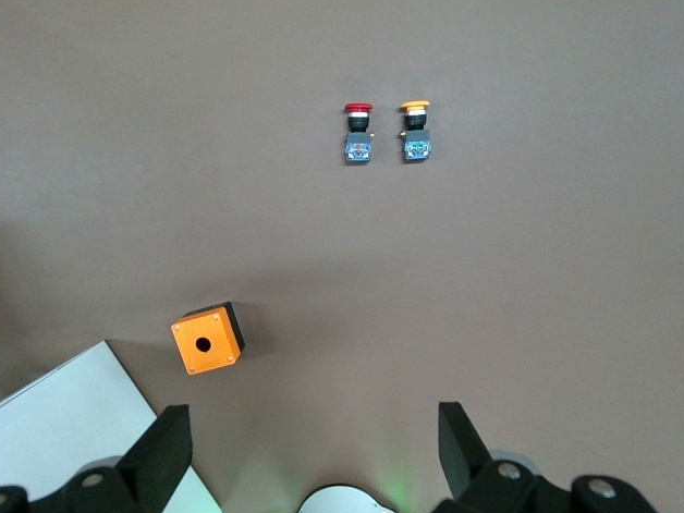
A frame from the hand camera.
How far into the scene is the orange box at (206,339), counting from the camera? A rough figure will do. -> roughly 60 cm
I'd like to know which is nearer the camera: the surface at (427,161) or the surface at (230,491). -> the surface at (427,161)
quick q: the surface at (375,36) farther from cam than the surface at (621,447)? Yes or no? -> no
At what distance from the camera does the red-capped at (358,132) appear? A rough figure will do. -> roughly 58 cm
I'm trying to figure out how much farther back the surface at (668,391) is than the surface at (61,405). Any idea? A rough figure will do. -> roughly 15 cm
Work out how far the surface at (251,184) is from the camera's viewpoint. A rough figure will do. -> roughly 61 cm
Report the point-to-point distance between the orange box at (206,339) and the surface at (427,161). A rough figure will do. -> roughly 41 cm
What's the 3D distance the red-capped at (358,132) to the surface at (668,391)? A rough figure will do. -> roughly 63 cm
